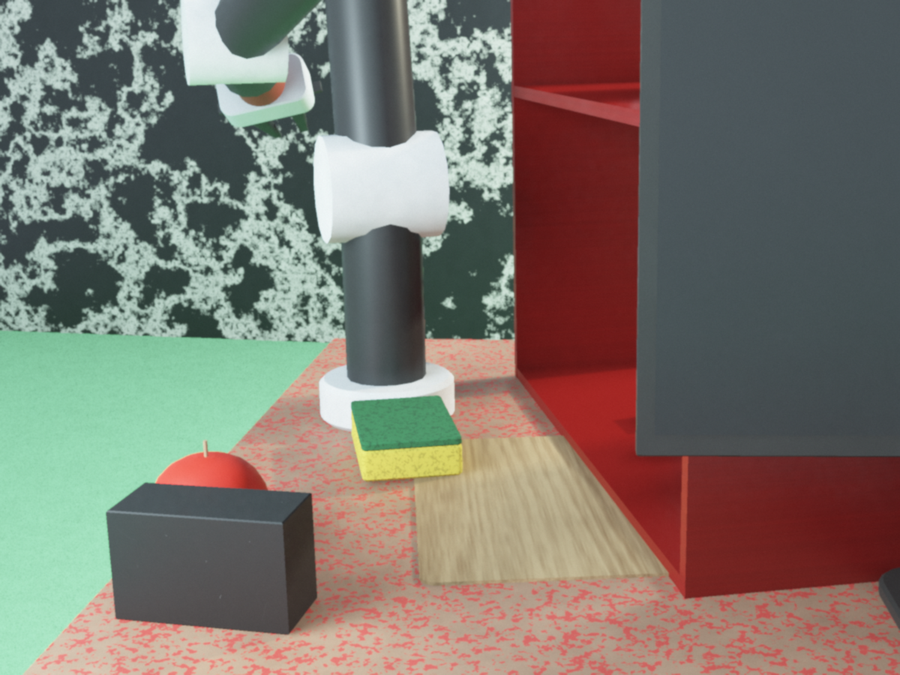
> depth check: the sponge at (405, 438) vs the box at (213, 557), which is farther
The sponge
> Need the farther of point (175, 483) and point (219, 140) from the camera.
Point (219, 140)
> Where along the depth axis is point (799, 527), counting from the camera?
72.7 cm
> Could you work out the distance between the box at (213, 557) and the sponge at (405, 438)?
25.5 cm
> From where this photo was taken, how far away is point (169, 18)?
415.9 cm
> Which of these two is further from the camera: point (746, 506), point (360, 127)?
Point (360, 127)
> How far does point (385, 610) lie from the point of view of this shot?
72.2 cm
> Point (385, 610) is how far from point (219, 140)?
366.5 cm
